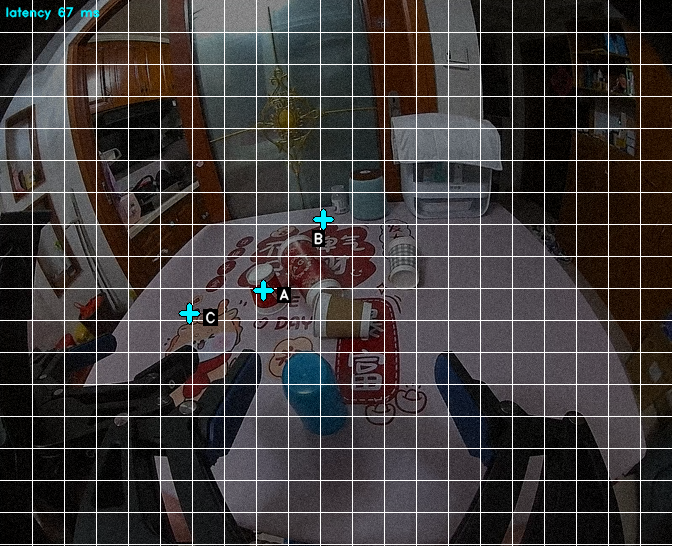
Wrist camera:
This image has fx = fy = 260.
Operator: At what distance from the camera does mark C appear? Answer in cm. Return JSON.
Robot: {"estimate_cm": 50.9}
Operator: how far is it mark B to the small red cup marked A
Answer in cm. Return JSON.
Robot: {"estimate_cm": 41.5}
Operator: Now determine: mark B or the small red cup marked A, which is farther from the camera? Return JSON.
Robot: {"estimate": "mark B"}
